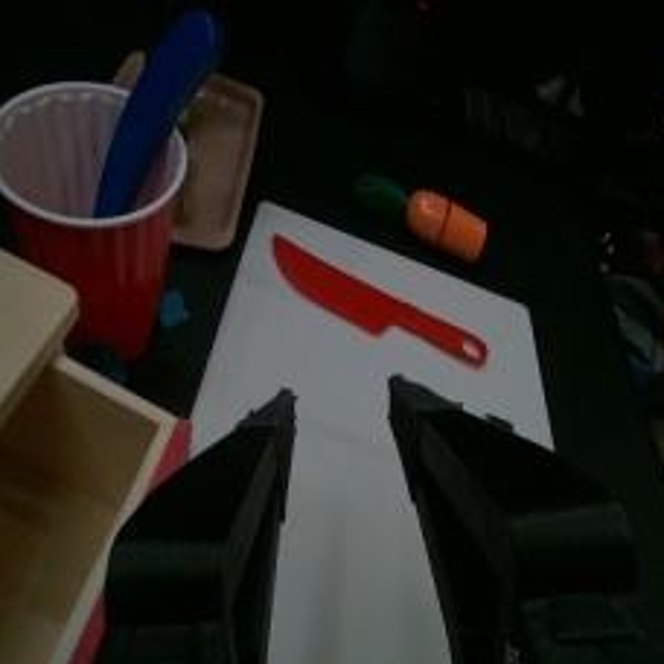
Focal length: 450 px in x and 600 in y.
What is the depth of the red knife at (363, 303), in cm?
37.0
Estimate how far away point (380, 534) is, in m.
0.289
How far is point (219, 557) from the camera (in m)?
0.073
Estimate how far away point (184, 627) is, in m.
0.070
